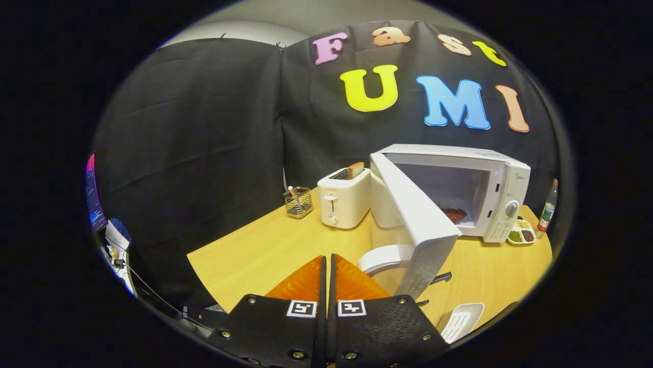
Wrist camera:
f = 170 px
I'd like to know which is nearer the camera: the point at (x=376, y=97) or the point at (x=284, y=183).
point at (x=376, y=97)

300 millimeters — is the point at (x=286, y=201) closer than that to the camera? Write 1 for yes and 0 for no.
0

Is the point at (x=371, y=103) more distant from the camera than 300 millimeters? Write 1 for yes and 0 for no.
1

What's the camera's distance to the point at (x=197, y=156)? Answer in millimetres. No need to be exact.
605

How far does the camera sit from the point at (x=286, y=184)? Answer in millimetres. No need to be exact.
1124

How far from the point at (x=197, y=156) is the point at (x=286, y=201)? Answer in millimetres. No need to be exact.
540

Work out how far the point at (x=284, y=183) is from the point at (x=286, y=184). Answer in millimetres. No need to be exact.
28

